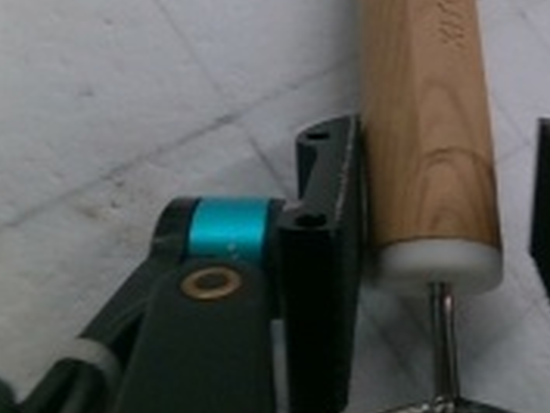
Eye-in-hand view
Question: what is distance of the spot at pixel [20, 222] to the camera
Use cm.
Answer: ~10.4 centimetres

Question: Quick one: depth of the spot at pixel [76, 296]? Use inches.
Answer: ~4.0 inches

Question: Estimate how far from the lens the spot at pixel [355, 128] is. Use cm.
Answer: ~9.5 centimetres

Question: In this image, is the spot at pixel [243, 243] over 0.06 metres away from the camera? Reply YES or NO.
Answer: YES

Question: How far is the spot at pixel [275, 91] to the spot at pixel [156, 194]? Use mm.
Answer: ~27 millimetres

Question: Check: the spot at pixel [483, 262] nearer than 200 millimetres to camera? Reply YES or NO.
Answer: YES

